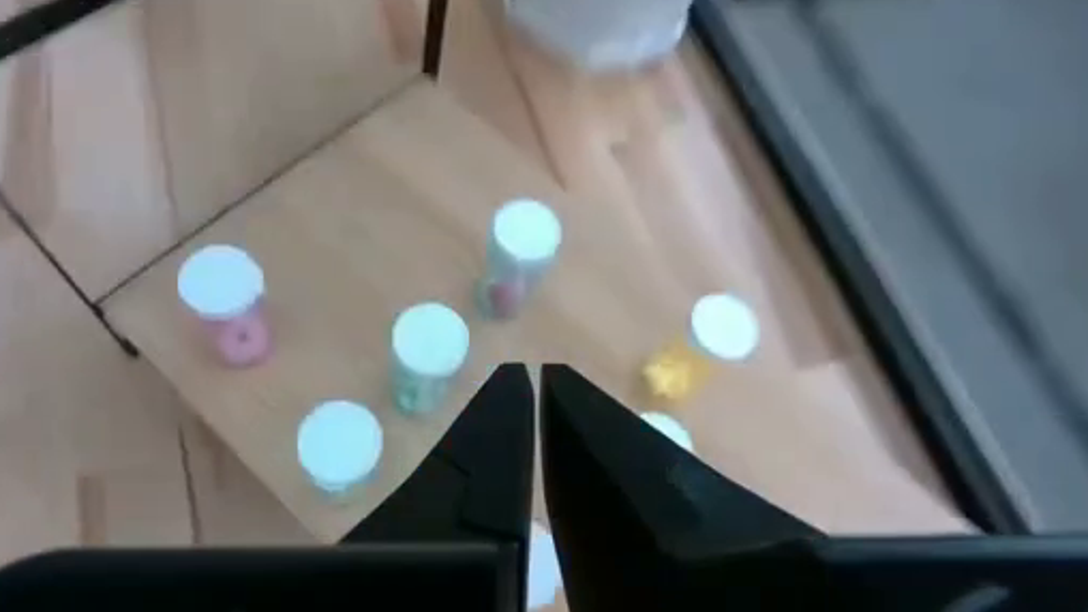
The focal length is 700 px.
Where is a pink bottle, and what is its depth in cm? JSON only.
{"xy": [221, 285], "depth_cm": 23.3}
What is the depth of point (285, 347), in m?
0.289
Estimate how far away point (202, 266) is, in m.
0.234
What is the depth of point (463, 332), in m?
0.240
